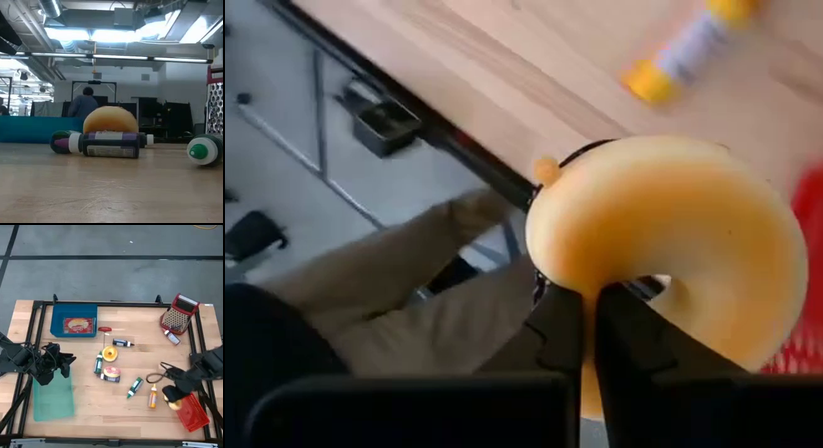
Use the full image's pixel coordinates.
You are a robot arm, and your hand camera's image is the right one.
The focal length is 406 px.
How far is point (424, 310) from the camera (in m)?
0.779
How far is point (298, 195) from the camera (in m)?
2.669
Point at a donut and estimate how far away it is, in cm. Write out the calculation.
Pixel: (670, 254)
Endpoints: (571, 289), (794, 219)
Apparent size = √((794 − 571)² + (289 − 219)²) = 234 px
Real size ≈ 5.7 cm
Distance = focal length × real size / apparent size = 406 × 5.7 / 234 = 9.9 cm
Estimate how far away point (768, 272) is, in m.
0.099
